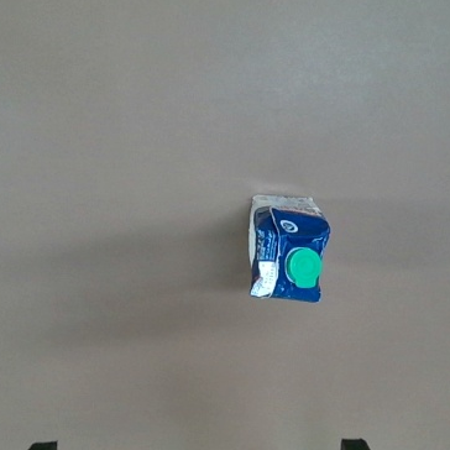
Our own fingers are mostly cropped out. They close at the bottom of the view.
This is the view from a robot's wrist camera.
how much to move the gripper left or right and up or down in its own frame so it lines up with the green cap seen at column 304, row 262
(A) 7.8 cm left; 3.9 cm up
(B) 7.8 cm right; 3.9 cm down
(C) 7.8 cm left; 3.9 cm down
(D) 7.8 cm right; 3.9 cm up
D
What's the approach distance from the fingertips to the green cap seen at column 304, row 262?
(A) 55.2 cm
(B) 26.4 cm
B
